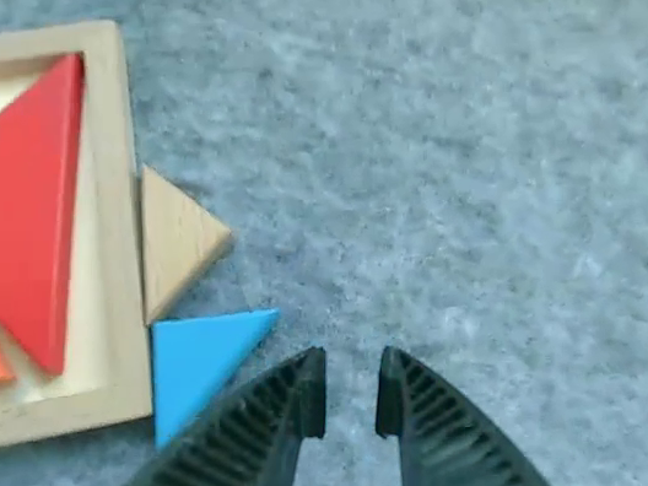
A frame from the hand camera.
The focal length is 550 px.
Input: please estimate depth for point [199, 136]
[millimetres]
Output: 180 mm
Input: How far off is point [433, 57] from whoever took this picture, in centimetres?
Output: 19 cm
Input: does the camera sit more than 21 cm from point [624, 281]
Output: No
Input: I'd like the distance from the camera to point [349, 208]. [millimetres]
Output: 172 mm
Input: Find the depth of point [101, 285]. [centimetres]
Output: 16 cm
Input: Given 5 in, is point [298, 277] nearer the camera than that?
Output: No
